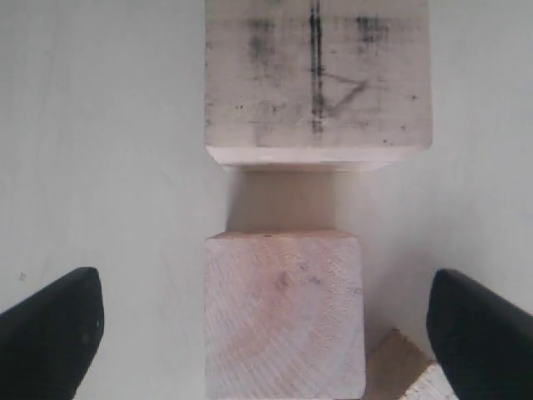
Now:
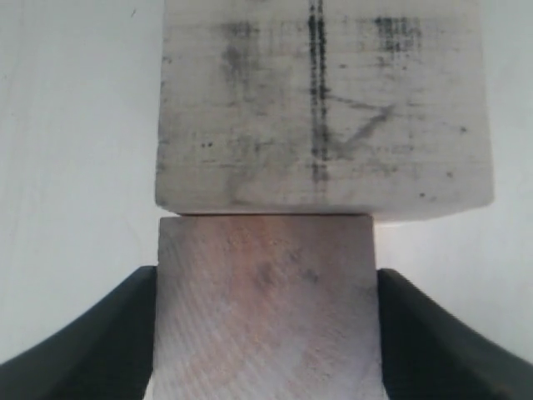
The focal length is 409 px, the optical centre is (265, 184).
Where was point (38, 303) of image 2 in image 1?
[88, 236]
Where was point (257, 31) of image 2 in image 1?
[273, 25]
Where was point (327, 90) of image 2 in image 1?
[323, 69]
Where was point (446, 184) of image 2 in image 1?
[401, 134]
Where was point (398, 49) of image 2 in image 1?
[372, 40]
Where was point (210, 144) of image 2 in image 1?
[241, 106]
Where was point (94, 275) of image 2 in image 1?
[133, 213]
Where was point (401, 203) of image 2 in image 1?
[371, 147]
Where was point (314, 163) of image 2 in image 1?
[313, 120]
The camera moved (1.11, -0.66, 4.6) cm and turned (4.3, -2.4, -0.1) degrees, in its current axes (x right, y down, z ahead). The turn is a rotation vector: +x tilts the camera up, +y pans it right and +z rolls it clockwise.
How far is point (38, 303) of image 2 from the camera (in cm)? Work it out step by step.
Match in image 1: (88, 236)
Lens distortion: small
Without the rotation = (88, 236) rotated by (-4.3, 2.4, 0.1) degrees = (106, 266)
Shift in x = 106 − 38 = 68 px
Pixels from centre = 106 − 265 = -159 px
Depth = (focal length × move right − pixels from centre × move ahead) ÷ shift = (409 × 1.11 − (-159) × 4.6) ÷ 68 = (453.99 − (-731.4)) ÷ 68 = 1185.39 ÷ 68 = 17.4 cm
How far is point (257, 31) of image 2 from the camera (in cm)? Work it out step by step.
Match in image 1: (273, 25)
Lens distortion: small
Without the rotation = (273, 25) rotated by (-4.3, 2.4, 0.1) degrees = (290, 59)
Shift in x = 290 − 257 = 33 px
Pixels from centre = 290 − 265 = 25 px
Depth = (focal length × move right − pixels from centre × move ahead) ÷ shift = (409 × 1.11 − 25 × 4.6) ÷ 33 = (453.99 − 115) ÷ 33 = 338.99 ÷ 33 = 10.3 cm
